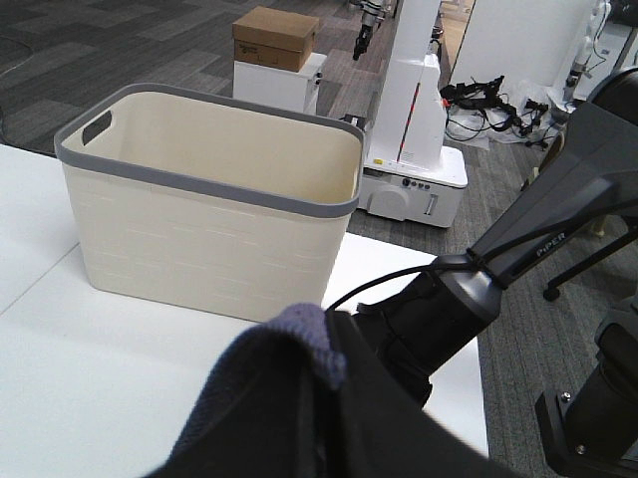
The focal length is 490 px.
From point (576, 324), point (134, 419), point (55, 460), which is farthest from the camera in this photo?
point (576, 324)

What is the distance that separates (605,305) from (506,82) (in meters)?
2.14

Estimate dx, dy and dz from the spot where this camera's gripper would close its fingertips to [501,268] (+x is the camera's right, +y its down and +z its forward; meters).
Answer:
(0.154, 0.011, 0.290)

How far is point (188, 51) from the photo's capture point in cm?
394.0

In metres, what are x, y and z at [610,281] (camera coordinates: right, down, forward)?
(1.284, 0.281, 2.173)

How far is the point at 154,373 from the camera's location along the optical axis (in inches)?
22.36

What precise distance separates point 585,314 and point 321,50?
3292 mm

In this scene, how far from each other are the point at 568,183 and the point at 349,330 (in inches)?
13.51

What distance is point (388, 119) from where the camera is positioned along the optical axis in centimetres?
213.2

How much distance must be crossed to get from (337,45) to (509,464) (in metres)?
4.03

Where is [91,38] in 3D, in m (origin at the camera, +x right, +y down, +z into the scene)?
(-1.747, -1.385, 3.840)

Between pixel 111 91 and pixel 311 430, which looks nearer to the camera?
pixel 311 430

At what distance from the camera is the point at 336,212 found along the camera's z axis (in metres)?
0.54

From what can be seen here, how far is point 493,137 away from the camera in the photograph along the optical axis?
3.39 meters

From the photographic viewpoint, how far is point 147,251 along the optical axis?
60.9 cm

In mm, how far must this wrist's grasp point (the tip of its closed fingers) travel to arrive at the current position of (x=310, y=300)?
507

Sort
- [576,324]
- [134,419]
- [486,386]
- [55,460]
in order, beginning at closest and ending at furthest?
[55,460]
[134,419]
[486,386]
[576,324]

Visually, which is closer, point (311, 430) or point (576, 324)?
point (311, 430)

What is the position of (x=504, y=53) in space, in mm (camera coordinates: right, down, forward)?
(1349, -1180, 3563)

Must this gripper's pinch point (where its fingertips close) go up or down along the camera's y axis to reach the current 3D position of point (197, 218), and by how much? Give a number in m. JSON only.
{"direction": "up", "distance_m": 0.030}

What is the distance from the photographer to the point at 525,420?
1500 mm

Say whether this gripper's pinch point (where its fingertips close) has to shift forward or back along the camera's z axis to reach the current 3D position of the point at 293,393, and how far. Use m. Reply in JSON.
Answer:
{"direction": "back", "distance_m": 0.040}

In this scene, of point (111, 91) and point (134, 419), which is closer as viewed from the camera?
point (134, 419)

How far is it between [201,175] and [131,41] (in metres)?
3.65

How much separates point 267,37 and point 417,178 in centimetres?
86.9

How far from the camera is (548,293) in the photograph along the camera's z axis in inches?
78.43

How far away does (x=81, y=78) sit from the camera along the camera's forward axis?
3.18 meters
